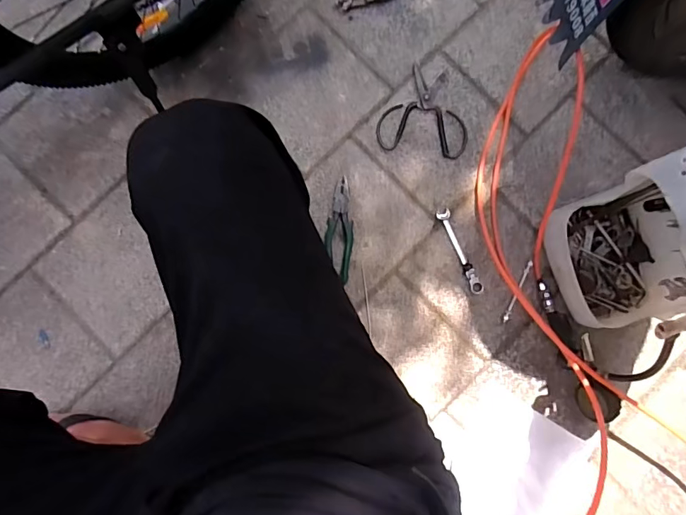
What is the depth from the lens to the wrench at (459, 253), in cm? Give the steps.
Edges: (441, 211), (480, 294)
Actual size across the view ≈ 18.0 cm
Apparent size = √((480 - 441)² + (294 - 211)²) = 92 px
Focal length ≈ 440 px
Depth = focal length · actual size / apparent size = 440 · 18.0 / 92 = 86.1 cm
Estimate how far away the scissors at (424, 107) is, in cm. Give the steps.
Edges: (413, 63), (457, 159)
Actual size across the view ≈ 20.9 cm
Apparent size = √((457 - 413)² + (159 - 63)²) = 106 px
Depth = focal length · actual size / apparent size = 440 · 20.9 / 106 = 86.8 cm
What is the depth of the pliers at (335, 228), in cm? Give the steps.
Edges: (343, 176), (344, 285)
Actual size across the view ≈ 21.3 cm
Apparent size = √((344 - 343)² + (285 - 176)²) = 109 px
Depth = focal length · actual size / apparent size = 440 · 21.3 / 109 = 86.0 cm
